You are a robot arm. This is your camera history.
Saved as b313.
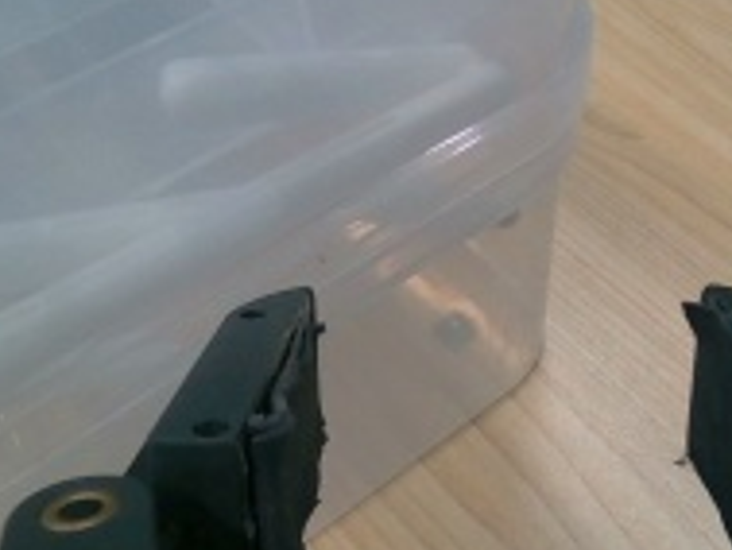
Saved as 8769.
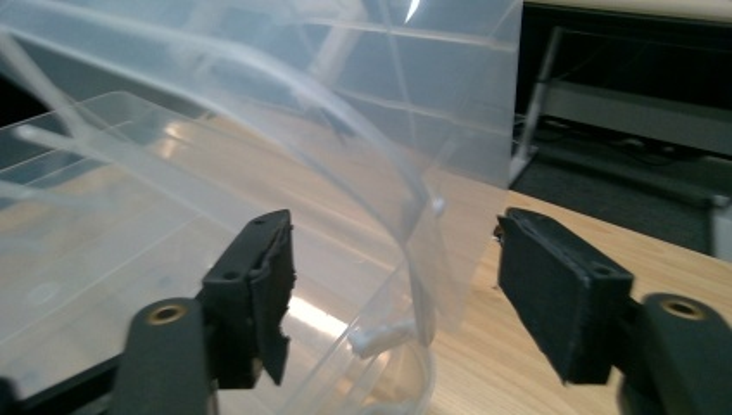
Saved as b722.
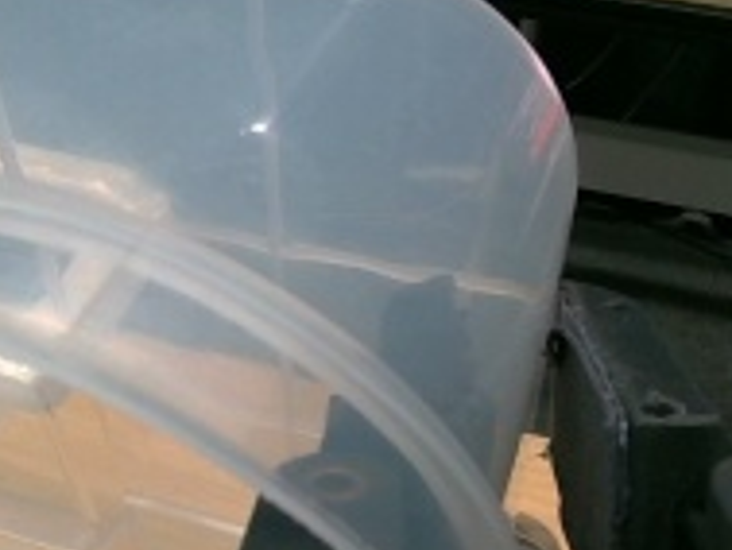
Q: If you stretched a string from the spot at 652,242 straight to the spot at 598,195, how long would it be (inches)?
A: 7.3
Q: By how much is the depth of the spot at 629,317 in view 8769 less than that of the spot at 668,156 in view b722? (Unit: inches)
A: 59.0
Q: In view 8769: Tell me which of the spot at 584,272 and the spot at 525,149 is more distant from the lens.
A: spot at 525,149
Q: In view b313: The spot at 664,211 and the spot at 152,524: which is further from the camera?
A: spot at 664,211
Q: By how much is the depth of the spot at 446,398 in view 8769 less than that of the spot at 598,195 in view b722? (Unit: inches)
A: 70.2
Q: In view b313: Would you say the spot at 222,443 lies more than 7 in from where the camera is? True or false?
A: False.
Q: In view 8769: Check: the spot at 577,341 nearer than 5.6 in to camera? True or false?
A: True.
